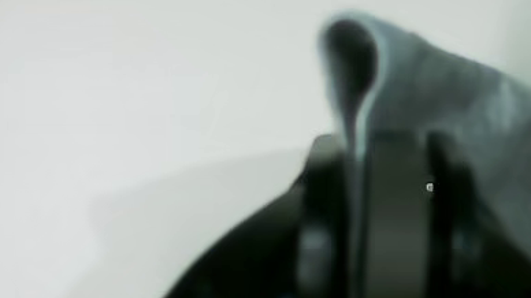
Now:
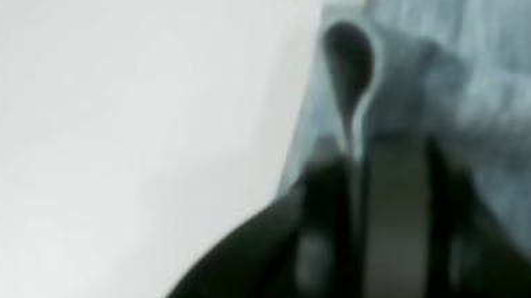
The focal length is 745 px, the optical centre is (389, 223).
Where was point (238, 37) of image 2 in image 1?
out of view
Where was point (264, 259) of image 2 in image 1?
on the gripper
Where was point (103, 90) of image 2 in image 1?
out of view
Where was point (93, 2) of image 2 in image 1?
out of view
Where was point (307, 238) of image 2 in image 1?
on the gripper
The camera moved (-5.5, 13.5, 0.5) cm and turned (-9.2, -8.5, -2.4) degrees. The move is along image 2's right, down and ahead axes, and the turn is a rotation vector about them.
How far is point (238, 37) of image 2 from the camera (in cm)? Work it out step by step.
Same point in image 1: out of view, so can't triangulate
Depth by eye ≈ 18.2 cm
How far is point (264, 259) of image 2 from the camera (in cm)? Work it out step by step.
Same point in image 1: it moves with the camera, so can't triangulate
Depth by eye ≈ 9.2 cm
